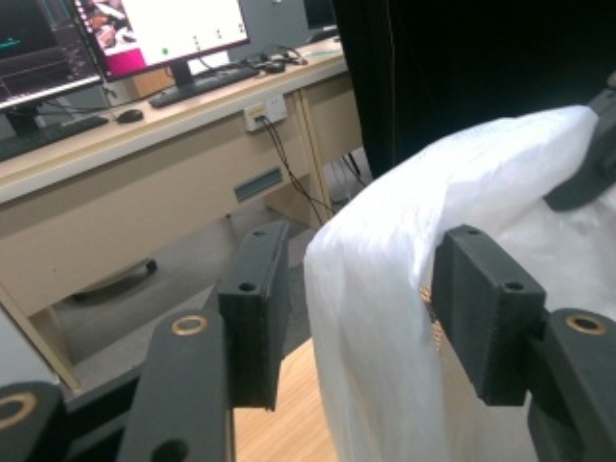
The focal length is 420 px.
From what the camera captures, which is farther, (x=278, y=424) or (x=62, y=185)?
(x=62, y=185)

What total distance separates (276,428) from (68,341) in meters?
1.533

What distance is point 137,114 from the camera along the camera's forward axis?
4.636ft

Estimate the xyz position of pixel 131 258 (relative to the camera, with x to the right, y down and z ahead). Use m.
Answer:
(-0.600, 0.095, 1.443)

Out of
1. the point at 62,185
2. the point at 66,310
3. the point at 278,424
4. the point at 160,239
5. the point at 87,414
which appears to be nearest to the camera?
the point at 87,414

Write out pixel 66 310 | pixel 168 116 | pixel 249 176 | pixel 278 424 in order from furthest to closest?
pixel 66 310 > pixel 249 176 > pixel 168 116 > pixel 278 424

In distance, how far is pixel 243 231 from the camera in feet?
6.986

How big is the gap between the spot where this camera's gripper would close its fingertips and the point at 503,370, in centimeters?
4.6

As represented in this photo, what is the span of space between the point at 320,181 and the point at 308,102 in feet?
1.101

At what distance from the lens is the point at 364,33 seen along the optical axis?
137.4 centimetres

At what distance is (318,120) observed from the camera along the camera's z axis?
1711mm

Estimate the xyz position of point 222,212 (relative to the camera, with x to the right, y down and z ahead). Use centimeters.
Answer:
(-32.2, -6.9, 159.0)

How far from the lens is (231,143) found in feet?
5.005

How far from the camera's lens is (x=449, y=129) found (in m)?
1.546

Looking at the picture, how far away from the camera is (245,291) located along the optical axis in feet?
0.261

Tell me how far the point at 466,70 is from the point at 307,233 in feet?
3.196

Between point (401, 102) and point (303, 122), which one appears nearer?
point (401, 102)

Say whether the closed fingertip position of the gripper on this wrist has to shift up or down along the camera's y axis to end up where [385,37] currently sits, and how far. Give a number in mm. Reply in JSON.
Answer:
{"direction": "up", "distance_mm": 637}

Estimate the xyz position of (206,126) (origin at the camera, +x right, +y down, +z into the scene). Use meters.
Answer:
(-0.347, -0.362, 1.451)

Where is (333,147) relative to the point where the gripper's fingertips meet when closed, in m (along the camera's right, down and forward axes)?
(0.100, -0.368, 1.686)

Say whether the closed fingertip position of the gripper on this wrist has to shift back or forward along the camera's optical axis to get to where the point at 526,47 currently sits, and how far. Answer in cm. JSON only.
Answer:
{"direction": "forward", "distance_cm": 108.3}

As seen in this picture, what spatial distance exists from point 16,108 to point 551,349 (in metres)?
1.771

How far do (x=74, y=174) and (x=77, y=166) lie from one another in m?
0.025

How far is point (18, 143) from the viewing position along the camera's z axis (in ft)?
4.661

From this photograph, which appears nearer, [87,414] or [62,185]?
[87,414]

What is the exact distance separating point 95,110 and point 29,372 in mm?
986

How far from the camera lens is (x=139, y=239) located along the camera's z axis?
1434 mm
